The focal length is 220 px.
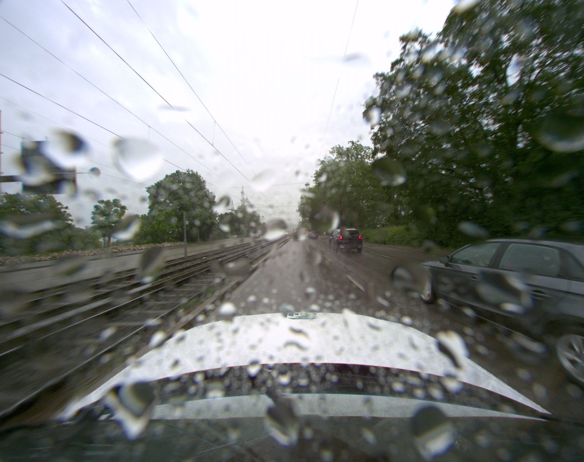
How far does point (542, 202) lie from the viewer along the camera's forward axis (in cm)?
820

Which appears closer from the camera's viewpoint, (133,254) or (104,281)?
(104,281)

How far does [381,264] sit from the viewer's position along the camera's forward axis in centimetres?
962

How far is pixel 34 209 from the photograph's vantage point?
30.0 m

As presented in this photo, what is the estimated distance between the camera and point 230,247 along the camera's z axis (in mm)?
26661

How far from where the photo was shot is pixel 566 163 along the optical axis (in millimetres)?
7538

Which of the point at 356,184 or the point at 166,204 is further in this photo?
the point at 166,204

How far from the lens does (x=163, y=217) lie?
3691 cm

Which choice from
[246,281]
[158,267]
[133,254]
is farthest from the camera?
[133,254]

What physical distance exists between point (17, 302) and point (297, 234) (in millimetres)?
30445

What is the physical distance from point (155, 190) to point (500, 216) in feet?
171

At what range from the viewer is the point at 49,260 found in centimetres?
1896

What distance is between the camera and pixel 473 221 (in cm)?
1106

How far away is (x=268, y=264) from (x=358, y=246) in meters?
6.24

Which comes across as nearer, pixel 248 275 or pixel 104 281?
pixel 248 275

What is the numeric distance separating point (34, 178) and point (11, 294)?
432 inches

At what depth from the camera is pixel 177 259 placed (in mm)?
15207

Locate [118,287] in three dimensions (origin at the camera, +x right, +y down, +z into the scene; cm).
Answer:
(-651, 209, 800)

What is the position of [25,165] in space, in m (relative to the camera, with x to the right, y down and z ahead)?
(-17.89, -4.17, 14.44)

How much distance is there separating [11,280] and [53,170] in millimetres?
8038

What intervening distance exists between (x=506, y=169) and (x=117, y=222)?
3494 centimetres

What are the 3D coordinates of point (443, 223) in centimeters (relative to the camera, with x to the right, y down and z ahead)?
(850, -35, 1262)

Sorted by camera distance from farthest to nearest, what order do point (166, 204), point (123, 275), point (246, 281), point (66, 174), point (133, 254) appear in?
point (166, 204), point (133, 254), point (66, 174), point (123, 275), point (246, 281)
